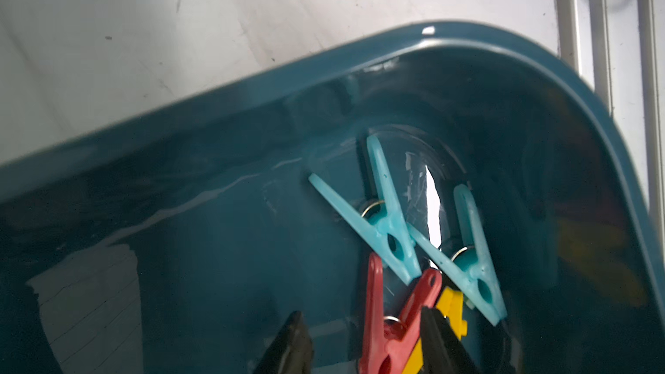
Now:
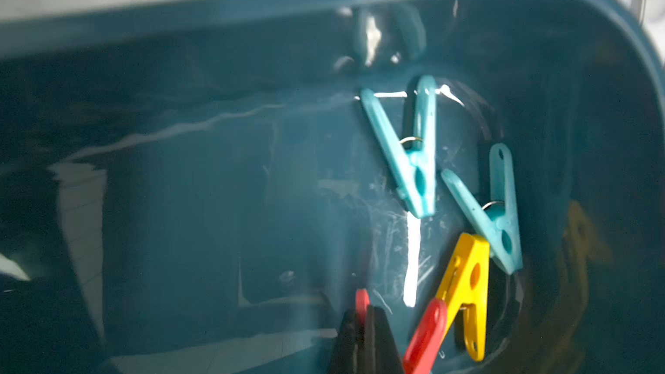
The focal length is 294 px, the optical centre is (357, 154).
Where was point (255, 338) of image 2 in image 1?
out of view
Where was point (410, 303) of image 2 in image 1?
hidden
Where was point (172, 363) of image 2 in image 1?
out of view
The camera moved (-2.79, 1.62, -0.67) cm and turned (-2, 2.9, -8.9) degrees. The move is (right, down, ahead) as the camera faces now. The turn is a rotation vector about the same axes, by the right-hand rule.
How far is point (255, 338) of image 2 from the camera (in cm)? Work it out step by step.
Same point in image 1: out of view, so can't triangulate
Depth: about 12.1 cm
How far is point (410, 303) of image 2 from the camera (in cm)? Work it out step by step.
Same point in image 1: hidden, so can't triangulate
Depth: about 13.6 cm
